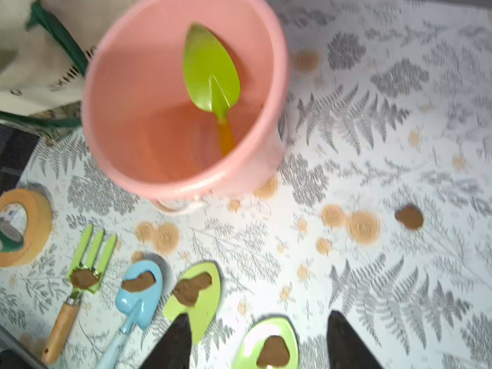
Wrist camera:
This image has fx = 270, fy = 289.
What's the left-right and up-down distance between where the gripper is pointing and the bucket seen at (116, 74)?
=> Left 16.3 centimeters, up 4.1 centimeters.
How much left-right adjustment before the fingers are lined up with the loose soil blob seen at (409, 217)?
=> Right 19.1 centimeters.
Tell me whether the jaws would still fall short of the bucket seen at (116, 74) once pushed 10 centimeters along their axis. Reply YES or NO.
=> YES.
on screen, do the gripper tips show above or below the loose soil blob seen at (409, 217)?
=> Below.
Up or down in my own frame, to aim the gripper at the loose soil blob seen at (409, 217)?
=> Down.
